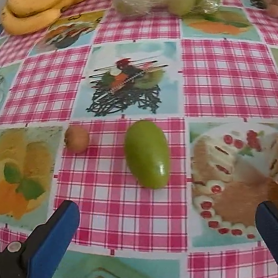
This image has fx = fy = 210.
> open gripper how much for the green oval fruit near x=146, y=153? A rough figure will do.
3 cm
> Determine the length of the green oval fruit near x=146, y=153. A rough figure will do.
5 cm
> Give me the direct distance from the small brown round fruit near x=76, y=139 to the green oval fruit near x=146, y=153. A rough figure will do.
7 cm
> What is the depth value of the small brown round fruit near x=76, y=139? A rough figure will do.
17 cm
